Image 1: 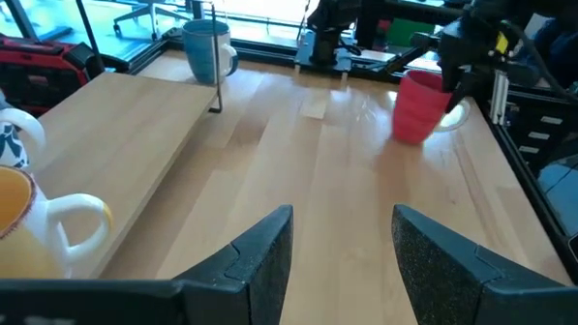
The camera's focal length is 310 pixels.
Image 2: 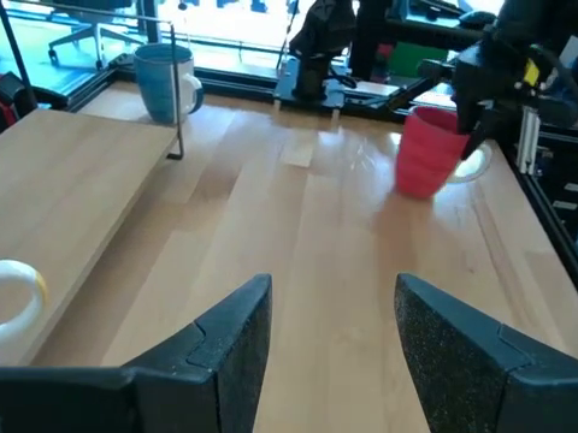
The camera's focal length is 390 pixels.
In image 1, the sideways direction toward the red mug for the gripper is right.
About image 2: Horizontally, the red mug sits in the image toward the right.
